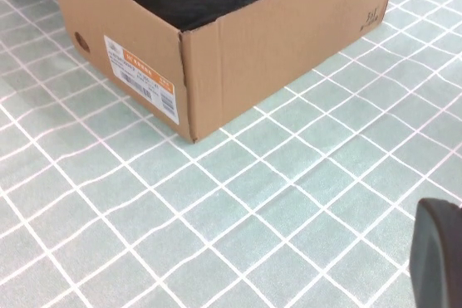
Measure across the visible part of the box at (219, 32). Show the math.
Physical span ≈ 32.5 cm
Opposite edges: (69, 32), (366, 32)
Apparent span = 366 - 69 = 297 px
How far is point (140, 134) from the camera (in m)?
0.463
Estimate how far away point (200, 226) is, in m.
0.392
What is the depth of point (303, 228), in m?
0.392
